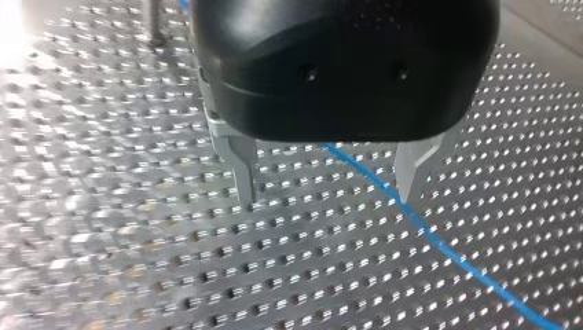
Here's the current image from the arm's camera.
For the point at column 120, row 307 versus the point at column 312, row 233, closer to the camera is the point at column 120, row 307.
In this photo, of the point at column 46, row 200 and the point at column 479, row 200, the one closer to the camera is the point at column 46, row 200.
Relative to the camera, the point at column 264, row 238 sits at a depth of 30 centimeters.
